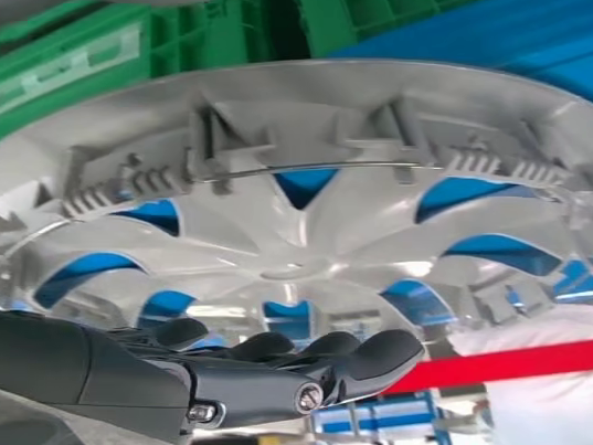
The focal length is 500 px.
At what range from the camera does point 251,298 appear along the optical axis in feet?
1.422

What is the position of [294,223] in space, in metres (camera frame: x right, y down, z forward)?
(-0.002, 0.001, 0.331)

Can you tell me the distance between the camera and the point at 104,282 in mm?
377

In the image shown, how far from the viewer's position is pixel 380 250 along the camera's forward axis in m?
0.377

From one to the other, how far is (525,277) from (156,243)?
316 mm

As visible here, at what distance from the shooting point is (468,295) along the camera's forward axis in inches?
19.08

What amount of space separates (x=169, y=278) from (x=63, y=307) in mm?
87

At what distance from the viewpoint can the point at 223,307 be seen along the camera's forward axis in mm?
442

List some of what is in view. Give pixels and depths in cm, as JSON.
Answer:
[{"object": "hubcap", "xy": [296, 200], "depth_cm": 31.2}]

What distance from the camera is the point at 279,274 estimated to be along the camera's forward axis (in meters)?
0.391

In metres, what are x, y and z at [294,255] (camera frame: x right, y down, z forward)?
(-0.002, 0.024, 0.365)

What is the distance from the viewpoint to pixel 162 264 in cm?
35.9

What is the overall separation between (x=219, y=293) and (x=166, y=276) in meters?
0.054

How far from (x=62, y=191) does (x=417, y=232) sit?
0.244 metres

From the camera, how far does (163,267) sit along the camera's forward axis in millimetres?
363
